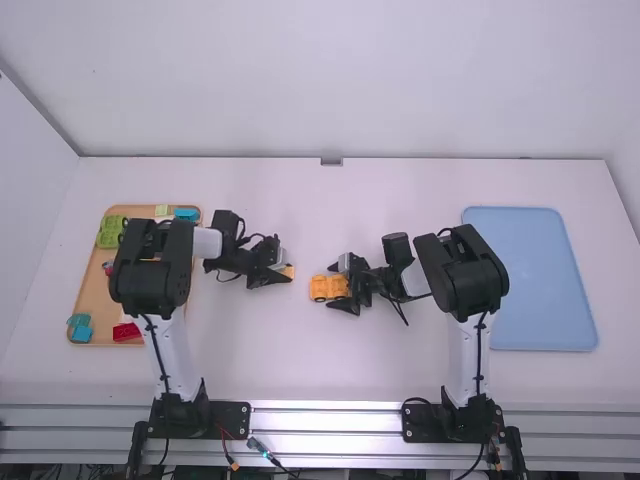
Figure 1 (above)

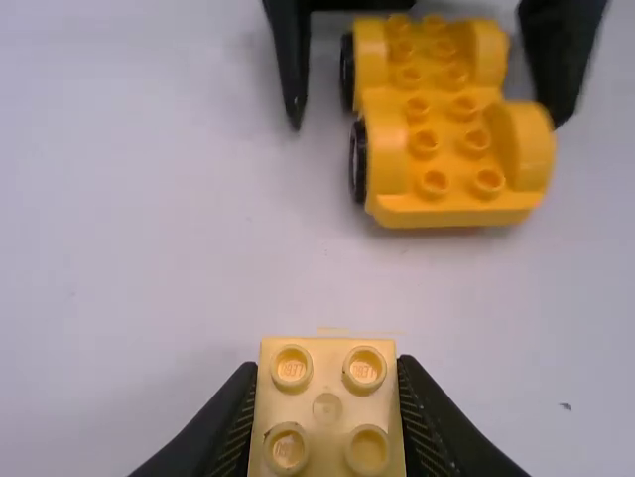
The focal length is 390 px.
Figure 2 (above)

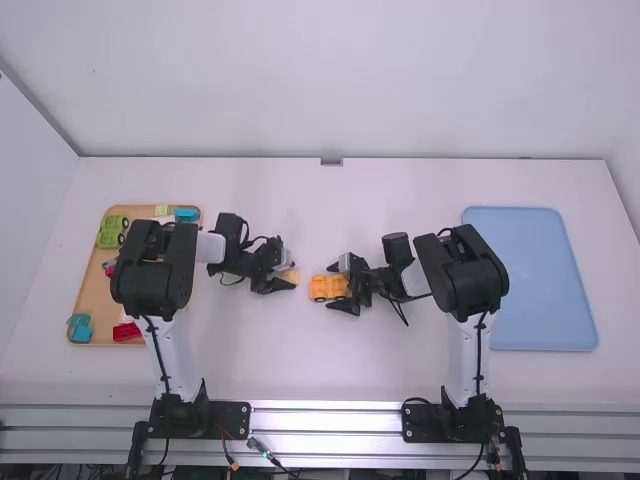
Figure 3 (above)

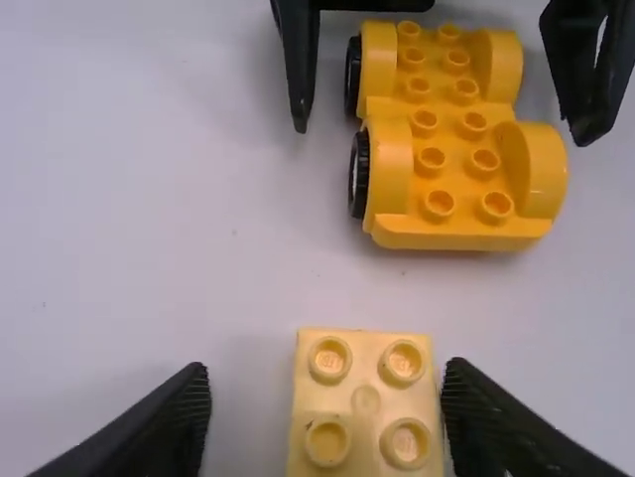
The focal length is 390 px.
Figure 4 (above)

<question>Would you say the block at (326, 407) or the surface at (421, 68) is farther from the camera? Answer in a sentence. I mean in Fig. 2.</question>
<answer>The surface at (421, 68) is more distant.</answer>
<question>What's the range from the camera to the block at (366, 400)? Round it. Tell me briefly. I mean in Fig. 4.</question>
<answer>Depth: 3 in.</answer>
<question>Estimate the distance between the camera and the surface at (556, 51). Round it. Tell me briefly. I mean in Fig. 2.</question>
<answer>Approximately 6 in.</answer>
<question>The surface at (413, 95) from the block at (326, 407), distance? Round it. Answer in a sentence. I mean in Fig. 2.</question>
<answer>It's about 4 in.</answer>
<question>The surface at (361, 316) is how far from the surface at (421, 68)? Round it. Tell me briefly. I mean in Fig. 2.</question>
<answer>Just about 4 in.</answer>
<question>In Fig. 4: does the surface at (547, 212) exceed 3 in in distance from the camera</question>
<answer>yes</answer>
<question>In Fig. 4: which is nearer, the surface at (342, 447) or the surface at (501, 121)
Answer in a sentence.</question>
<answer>The surface at (342, 447) is closer to the camera.</answer>
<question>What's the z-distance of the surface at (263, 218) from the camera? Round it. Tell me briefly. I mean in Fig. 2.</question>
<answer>Approximately 5 in.</answer>
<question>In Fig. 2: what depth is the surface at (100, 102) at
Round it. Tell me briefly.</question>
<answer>Depth: 6 in.</answer>
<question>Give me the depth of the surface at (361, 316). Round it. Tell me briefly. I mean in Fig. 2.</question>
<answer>Around 5 in.</answer>
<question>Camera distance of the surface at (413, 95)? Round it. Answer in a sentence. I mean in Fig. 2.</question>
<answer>I'd say 5 in.</answer>
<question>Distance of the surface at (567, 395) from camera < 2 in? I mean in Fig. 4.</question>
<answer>no</answer>
